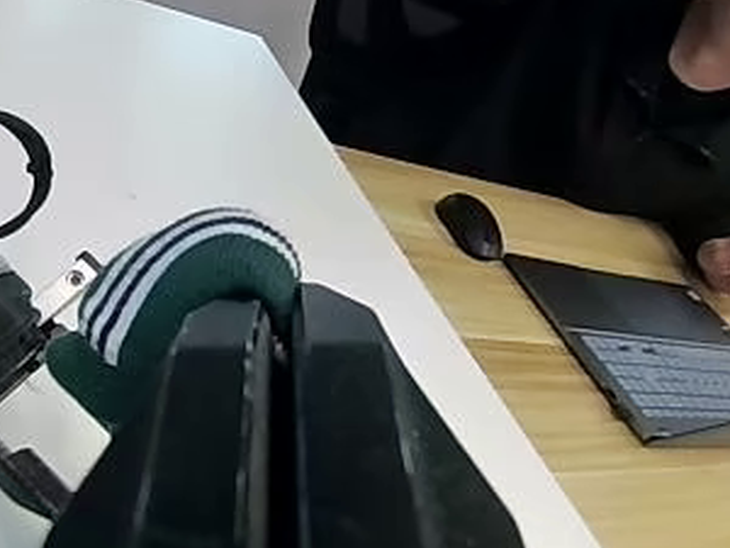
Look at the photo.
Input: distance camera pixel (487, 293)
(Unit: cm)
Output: 77 cm.
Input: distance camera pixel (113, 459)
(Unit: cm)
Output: 6 cm.
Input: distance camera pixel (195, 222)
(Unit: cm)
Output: 10 cm.
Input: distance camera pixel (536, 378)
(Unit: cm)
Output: 67 cm.
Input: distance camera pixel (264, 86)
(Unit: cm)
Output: 94 cm.
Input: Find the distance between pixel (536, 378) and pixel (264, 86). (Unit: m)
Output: 0.51 m.
